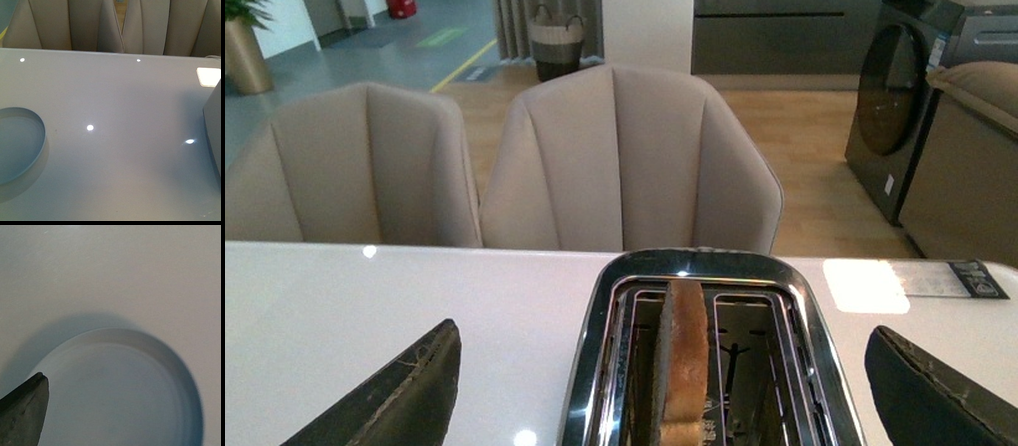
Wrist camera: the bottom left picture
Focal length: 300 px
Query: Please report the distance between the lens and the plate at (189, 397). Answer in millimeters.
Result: Depth: 311 millimeters.
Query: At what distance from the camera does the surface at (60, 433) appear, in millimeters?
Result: Around 276 millimeters.
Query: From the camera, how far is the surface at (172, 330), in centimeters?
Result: Around 34.2 centimeters.
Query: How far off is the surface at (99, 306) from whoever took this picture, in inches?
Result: Around 12.3 inches.
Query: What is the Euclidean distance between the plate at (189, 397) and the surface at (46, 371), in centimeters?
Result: Close to 15.1 centimeters.
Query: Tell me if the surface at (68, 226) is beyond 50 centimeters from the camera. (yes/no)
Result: No.
